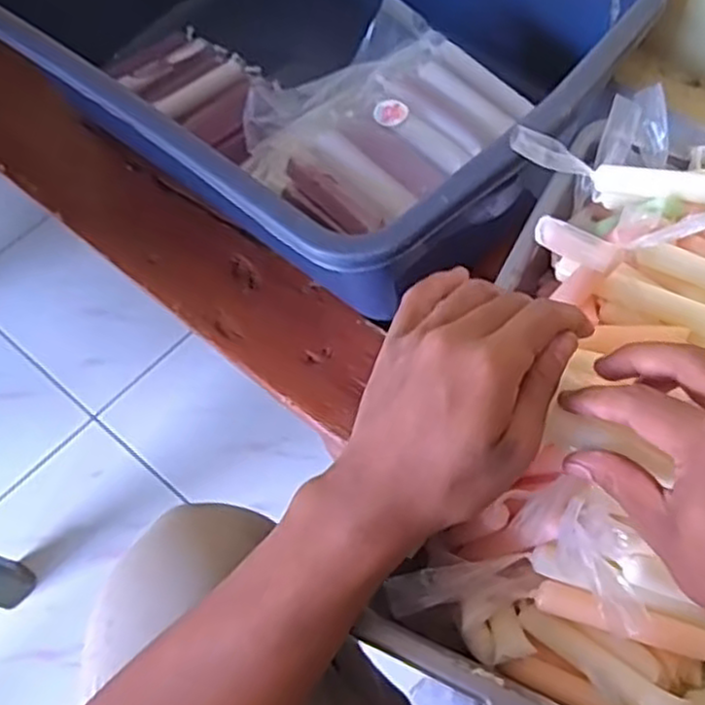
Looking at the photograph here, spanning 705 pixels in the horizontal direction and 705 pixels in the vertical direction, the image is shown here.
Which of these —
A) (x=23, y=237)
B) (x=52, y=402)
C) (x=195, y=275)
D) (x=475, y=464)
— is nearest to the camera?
(x=475, y=464)

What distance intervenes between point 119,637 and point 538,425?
24.5 centimetres

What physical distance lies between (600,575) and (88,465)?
712mm

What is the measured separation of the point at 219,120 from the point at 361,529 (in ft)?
1.452

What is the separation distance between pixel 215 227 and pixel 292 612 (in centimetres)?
43.6

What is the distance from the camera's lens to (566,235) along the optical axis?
429mm

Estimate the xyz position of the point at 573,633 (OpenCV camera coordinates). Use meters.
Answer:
(0.122, 0.156, 0.383)

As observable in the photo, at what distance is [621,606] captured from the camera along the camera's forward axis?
33.8cm

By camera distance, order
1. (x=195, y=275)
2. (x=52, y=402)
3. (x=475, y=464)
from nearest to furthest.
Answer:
(x=475, y=464) < (x=195, y=275) < (x=52, y=402)

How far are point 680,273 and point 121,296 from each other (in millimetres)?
778

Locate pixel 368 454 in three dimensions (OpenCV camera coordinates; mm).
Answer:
(9, 49, 348)

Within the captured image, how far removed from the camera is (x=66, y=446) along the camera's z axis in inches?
37.27

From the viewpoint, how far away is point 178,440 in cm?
93.8

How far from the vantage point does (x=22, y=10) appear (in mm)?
719

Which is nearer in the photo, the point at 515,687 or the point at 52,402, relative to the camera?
the point at 515,687

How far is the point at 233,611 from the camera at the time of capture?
0.335m

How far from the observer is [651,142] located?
486mm

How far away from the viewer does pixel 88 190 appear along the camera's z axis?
30.17 inches

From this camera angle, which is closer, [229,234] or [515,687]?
[515,687]

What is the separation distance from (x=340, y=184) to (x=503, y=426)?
0.874 feet

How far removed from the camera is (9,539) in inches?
35.51

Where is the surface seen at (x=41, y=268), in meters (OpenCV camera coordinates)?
(-0.395, -0.103, 1.082)
